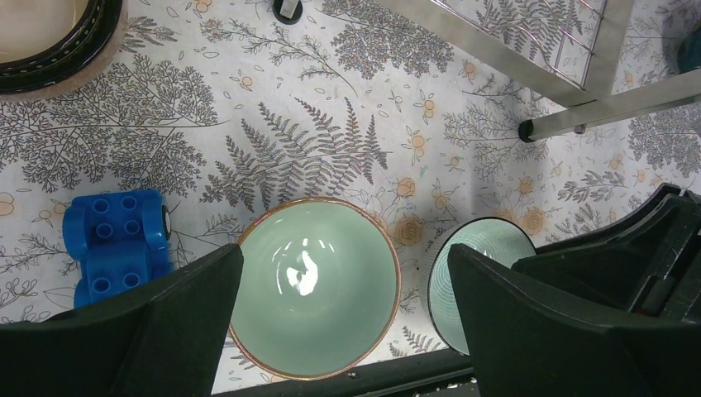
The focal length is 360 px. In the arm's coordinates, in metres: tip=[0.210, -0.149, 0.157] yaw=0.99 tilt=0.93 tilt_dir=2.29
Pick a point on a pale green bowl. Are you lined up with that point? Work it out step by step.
Pale green bowl: at (317, 299)
Spot straight below the gripper: (295, 230)
Gap right in the image ≈ 0.024 m
Gap up in the image ≈ -0.058 m
Image right, in the arm's axes = (cos(yaw), sin(yaw)) = (cos(0.99), sin(0.99)) = (0.549, 0.836)
Image up, in the arm's axes = (-sin(yaw), cos(yaw)) = (-0.836, 0.549)
Move = gap right × image right + gap up × image up = 0.024 × (0.549, 0.836) + (-0.058) × (-0.836, 0.549) = (0.062, -0.012) m
New position = tip + move = (0.210, -0.149) + (0.062, -0.012) = (0.272, -0.161) m
Length of the move = √(0.062² + (-0.012)²) = 0.063 m
Lined up (within 0.02 m)? 0.063 ≥ 0.02, so no
